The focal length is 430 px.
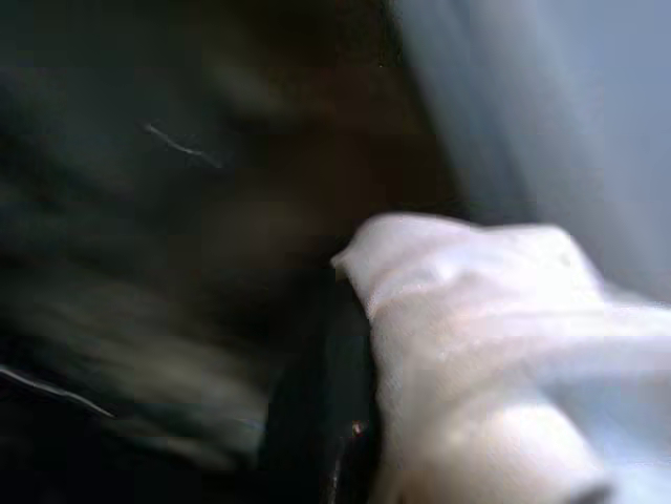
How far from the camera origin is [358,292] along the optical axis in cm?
7.8

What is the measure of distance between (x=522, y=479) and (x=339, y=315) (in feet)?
0.12

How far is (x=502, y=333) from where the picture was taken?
61mm

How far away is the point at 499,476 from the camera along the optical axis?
57 millimetres

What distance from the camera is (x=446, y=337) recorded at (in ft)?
0.20

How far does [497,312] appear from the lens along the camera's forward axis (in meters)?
0.07

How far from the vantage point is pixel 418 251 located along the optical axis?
82 millimetres

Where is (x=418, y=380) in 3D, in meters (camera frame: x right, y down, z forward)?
(0.011, 0.018, 0.059)

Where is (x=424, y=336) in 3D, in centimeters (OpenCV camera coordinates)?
(1.3, 1.2, 6.3)

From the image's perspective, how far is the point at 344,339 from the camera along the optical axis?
0.218 feet

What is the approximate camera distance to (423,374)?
0.193 ft

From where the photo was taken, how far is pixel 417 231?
0.291 feet

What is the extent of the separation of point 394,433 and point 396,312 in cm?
1.9

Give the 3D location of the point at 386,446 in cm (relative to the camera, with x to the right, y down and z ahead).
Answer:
(0.7, 2.7, 5.9)
